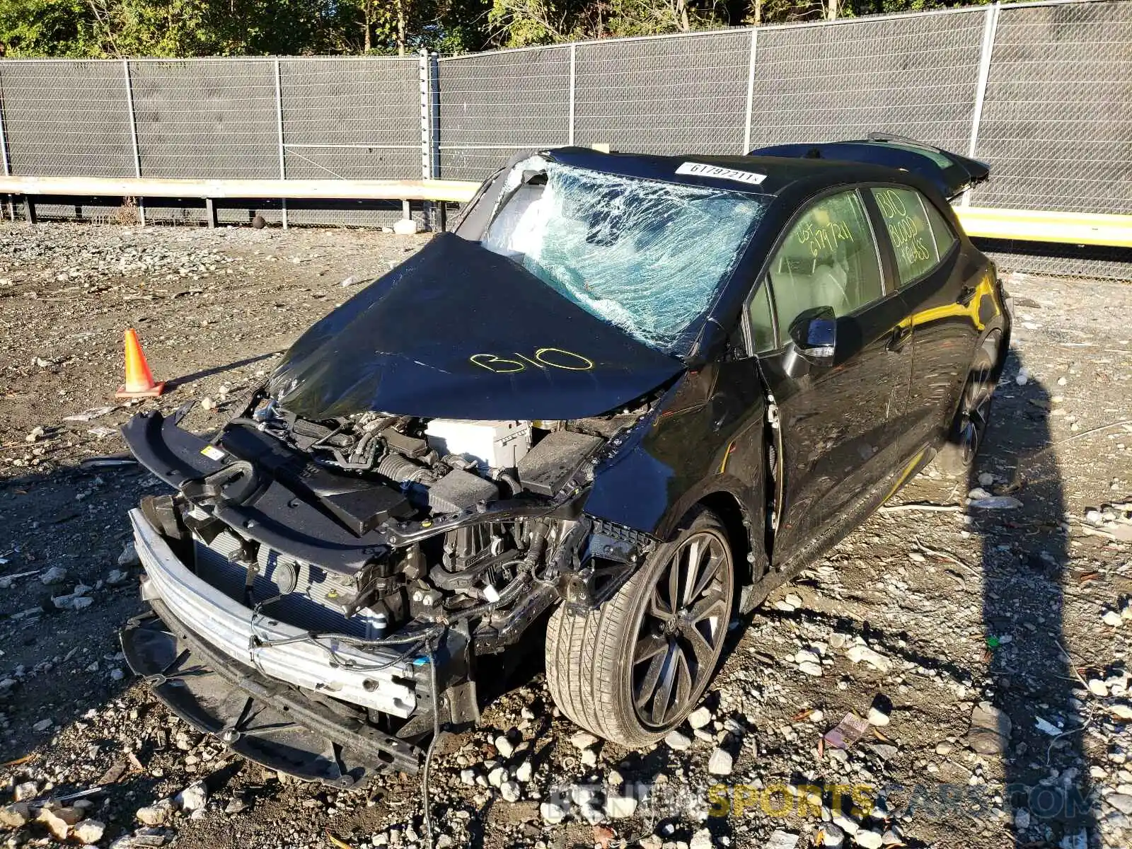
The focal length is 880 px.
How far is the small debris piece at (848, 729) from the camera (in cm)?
327.1
